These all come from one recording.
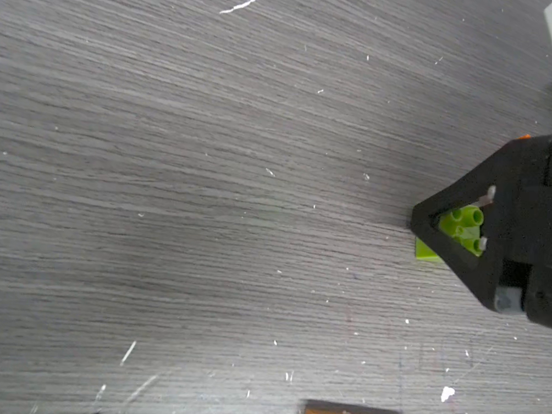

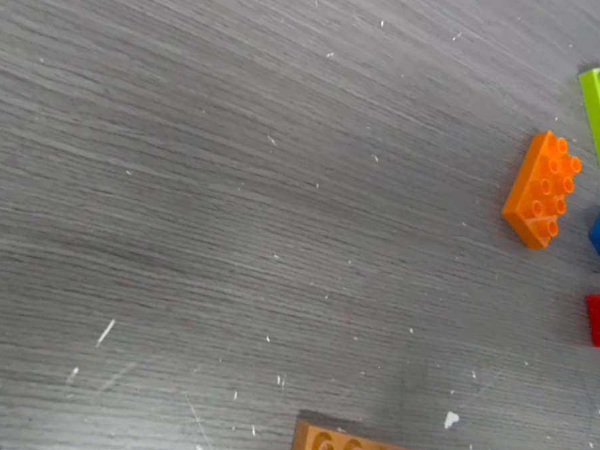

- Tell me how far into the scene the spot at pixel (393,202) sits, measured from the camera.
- Maybe 25.0 cm.
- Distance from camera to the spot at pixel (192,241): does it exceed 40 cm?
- nope
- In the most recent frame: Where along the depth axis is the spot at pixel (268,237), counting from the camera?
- The camera is 20.2 cm from the spot at pixel (268,237).
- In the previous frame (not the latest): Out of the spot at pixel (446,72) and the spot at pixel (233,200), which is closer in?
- The spot at pixel (233,200), I think.
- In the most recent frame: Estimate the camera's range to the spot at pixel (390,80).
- Roughly 26.0 cm.
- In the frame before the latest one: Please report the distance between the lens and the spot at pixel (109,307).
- Roughly 15.7 cm from the viewpoint.
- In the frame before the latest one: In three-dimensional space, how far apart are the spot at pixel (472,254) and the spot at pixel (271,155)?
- It's about 10.7 cm.
